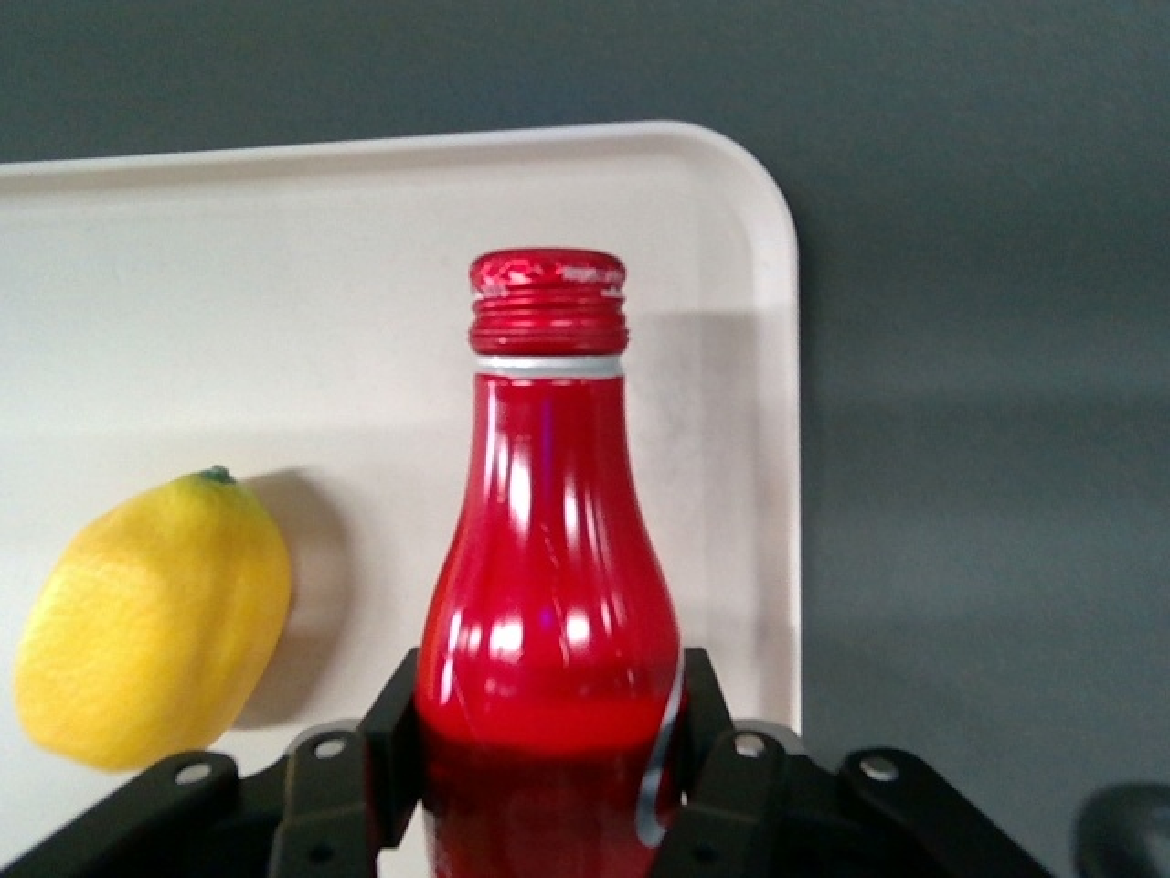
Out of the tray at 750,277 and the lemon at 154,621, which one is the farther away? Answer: tray
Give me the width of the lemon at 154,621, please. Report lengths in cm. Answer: 5.3
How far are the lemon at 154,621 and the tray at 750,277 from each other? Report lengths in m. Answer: 0.167
